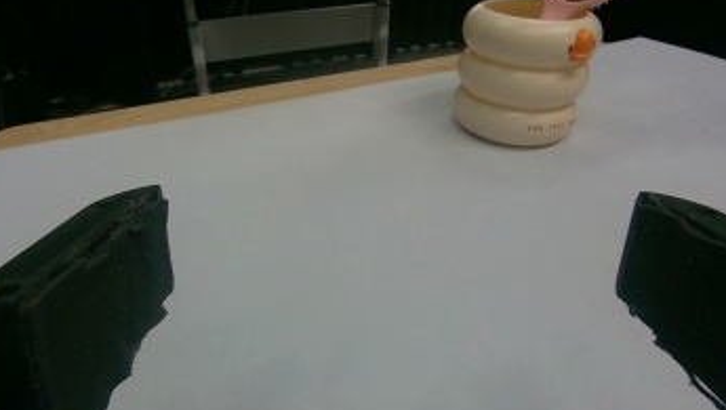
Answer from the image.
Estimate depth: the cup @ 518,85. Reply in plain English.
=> Around 339 millimeters.
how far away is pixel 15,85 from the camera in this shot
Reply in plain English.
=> About 1467 millimeters.
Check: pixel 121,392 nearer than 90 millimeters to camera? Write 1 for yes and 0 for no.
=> 0
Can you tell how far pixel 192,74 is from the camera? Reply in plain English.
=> That's 1705 millimeters.
